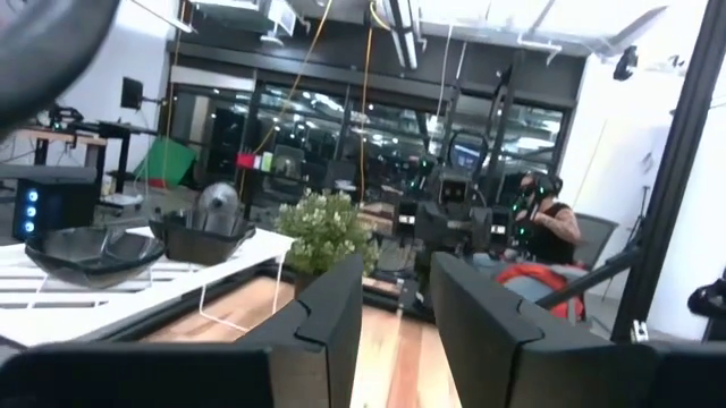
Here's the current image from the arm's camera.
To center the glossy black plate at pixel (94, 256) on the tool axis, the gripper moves 227 mm left and 81 mm down.
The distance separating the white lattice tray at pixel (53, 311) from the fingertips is 223 mm.
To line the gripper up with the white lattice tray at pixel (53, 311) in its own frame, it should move 193 mm left and 75 mm down.
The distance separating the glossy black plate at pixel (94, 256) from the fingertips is 291 mm.
